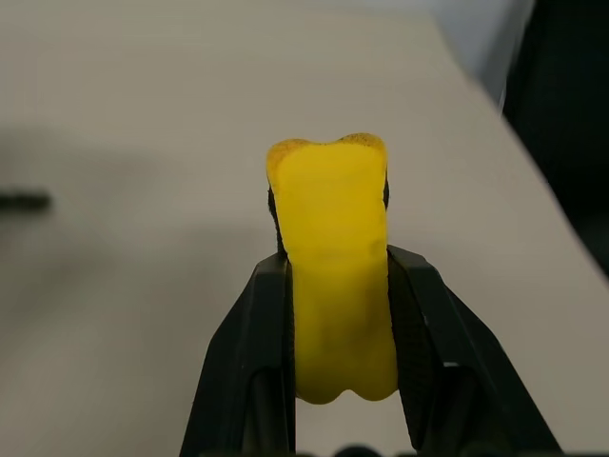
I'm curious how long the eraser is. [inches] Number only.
2.4

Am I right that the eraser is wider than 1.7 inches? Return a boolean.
False

